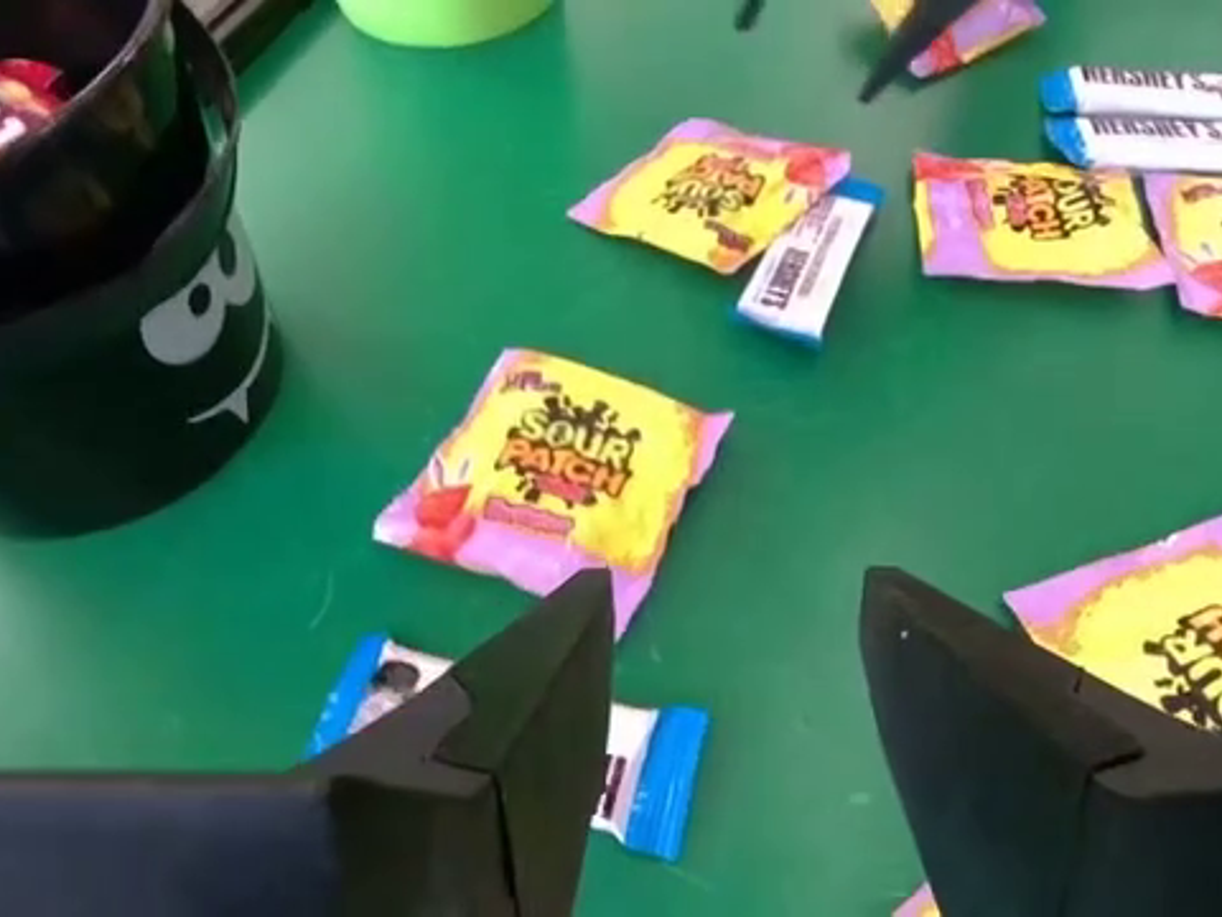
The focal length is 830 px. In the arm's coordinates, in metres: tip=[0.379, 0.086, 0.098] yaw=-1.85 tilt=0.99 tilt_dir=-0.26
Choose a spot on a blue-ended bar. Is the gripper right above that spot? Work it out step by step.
Blue-ended bar: pixel (663, 780)
Going straight down, the gripper lands at: (728, 812)
Offset right in the image: about -0.015 m
Offset up in the image: about 0.006 m
Image right, in the arm's axes = (cos(yaw), sin(yaw)) = (cos(-1.85), sin(-1.85)) = (-0.276, -0.961)
Image up, in the arm's axes = (-sin(yaw), cos(yaw)) = (0.961, -0.276)
Move = offset right * image right + offset up * image up = -0.015 * (-0.276, -0.961) + 0.006 * (0.961, -0.276) = (0.010, 0.013) m
New position = tip + move = (0.379, 0.086) + (0.010, 0.013) = (0.389, 0.099) m
Distance to move = sqrt(0.010^2 + 0.013^2) = 0.016 m
Lined up (within 0.02 m)? 0.016 < 0.02, so yes
